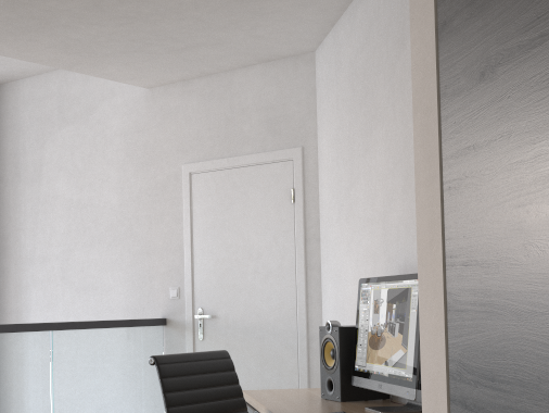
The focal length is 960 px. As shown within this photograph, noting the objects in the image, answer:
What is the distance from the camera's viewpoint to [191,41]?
5.60 m

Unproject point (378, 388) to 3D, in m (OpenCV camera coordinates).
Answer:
(0.41, 0.73, 3.84)

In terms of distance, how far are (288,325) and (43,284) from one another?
2.31 meters

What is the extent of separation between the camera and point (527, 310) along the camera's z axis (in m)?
1.41

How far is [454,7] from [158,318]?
4.98 meters

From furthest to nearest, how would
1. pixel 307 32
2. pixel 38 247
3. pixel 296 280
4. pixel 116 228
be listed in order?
pixel 38 247 > pixel 116 228 > pixel 296 280 > pixel 307 32

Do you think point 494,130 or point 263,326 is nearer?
point 494,130

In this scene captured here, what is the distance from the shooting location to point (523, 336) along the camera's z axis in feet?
4.67

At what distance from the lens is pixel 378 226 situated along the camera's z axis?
451 centimetres

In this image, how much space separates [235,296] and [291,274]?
0.45 m

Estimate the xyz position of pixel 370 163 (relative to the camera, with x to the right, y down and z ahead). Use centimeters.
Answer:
(45, -20, 464)

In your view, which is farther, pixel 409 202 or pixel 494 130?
pixel 409 202

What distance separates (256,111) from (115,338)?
5.62ft

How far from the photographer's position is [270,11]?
5089mm

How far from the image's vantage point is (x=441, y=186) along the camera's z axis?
5.85ft

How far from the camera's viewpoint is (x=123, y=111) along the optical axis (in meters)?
6.88

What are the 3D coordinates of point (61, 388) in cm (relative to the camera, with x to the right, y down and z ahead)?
(-130, 110, 573)

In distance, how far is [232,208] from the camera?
622 cm

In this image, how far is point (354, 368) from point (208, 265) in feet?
7.62

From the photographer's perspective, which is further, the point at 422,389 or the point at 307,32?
the point at 307,32

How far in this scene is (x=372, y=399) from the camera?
4.23m

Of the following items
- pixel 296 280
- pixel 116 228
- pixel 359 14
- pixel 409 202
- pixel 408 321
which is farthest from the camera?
pixel 116 228

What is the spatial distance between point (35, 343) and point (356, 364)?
2307 millimetres
